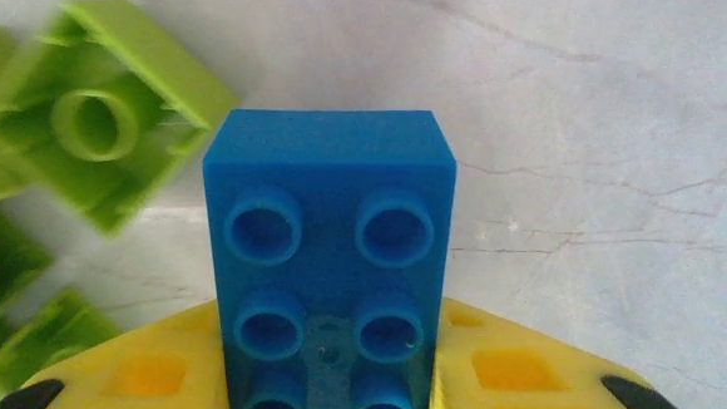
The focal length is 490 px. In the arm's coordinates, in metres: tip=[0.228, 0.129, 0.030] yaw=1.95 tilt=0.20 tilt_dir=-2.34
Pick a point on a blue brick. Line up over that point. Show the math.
Blue brick: pixel (329, 262)
Spot straight below the gripper: (327, 325)
Error right in the picture ≈ 0.002 m
Error up in the picture ≈ 0.025 m
Picture right, in the arm's axes = (cos(yaw), sin(yaw)) = (cos(1.95), sin(1.95)) = (-0.370, 0.929)
Picture up, in the arm's axes = (-sin(yaw), cos(yaw)) = (-0.929, -0.370)
Move = error right × picture right + error up × picture up = 0.002 × (-0.370, 0.929) + 0.025 × (-0.929, -0.370) = (-0.024, -0.007) m
New position = tip + move = (0.228, 0.129) + (-0.024, -0.007) = (0.204, 0.122) m
Distance to move = √((-0.024)² + (-0.007)²) = 0.025 m
Already lined up (within 0.02 m)? 0.025 ≥ 0.02, so no
